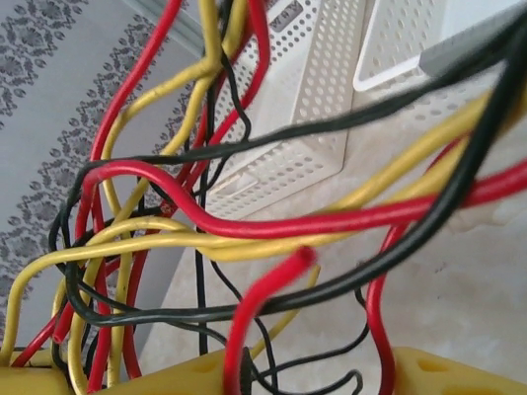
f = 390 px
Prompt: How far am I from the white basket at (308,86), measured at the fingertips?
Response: 34.7 cm.

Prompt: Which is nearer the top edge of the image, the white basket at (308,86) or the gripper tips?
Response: The white basket at (308,86).

